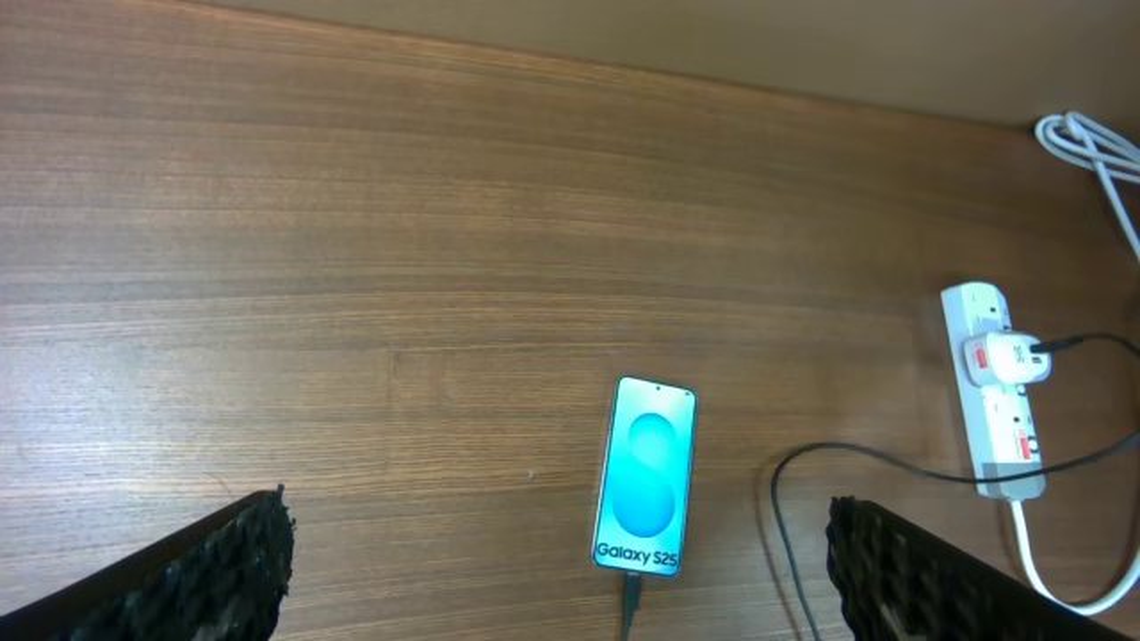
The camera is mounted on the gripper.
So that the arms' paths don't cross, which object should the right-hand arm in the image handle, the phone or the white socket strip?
The white socket strip.
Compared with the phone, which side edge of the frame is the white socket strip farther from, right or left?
Left.
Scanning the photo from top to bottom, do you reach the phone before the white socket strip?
No.
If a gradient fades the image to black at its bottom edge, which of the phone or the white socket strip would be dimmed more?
The phone.
